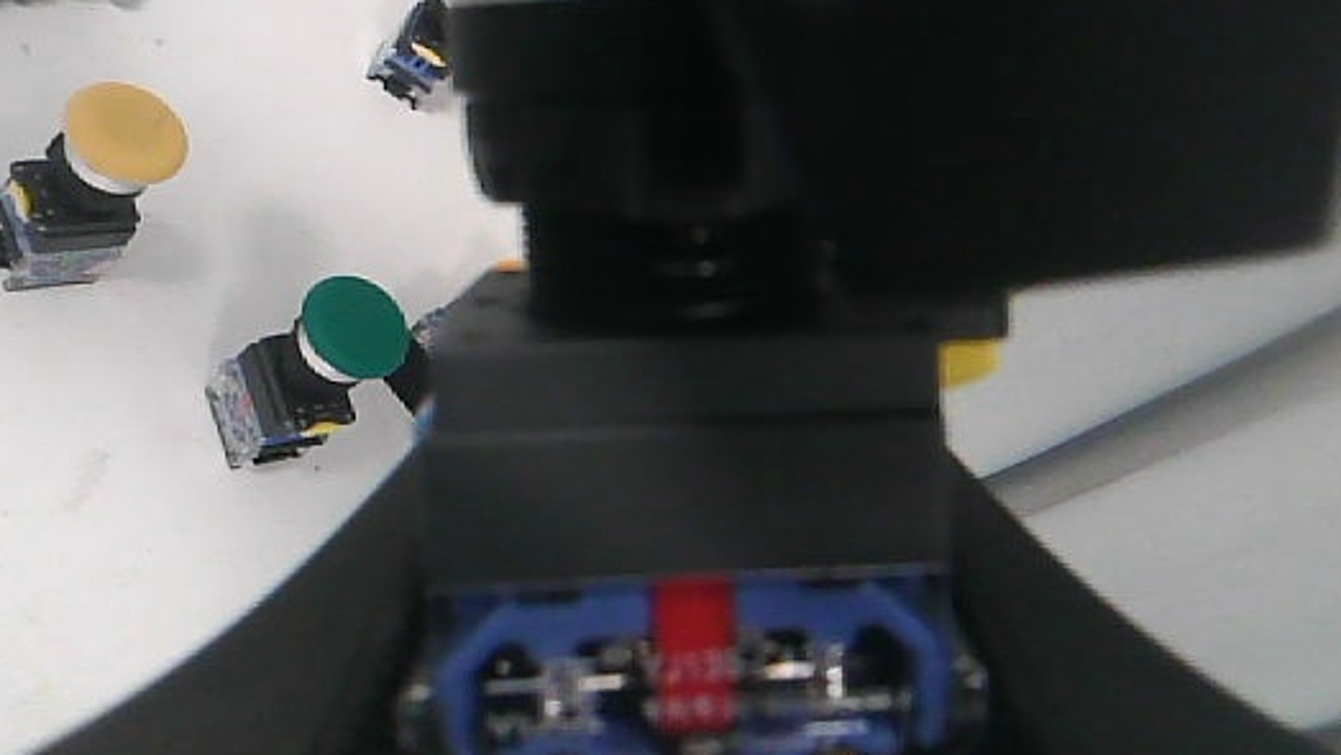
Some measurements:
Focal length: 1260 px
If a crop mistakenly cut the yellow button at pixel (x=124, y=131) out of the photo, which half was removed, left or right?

left

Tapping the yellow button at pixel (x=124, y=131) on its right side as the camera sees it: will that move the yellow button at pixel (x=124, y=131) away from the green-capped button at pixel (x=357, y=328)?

yes

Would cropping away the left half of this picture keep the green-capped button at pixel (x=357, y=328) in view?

no

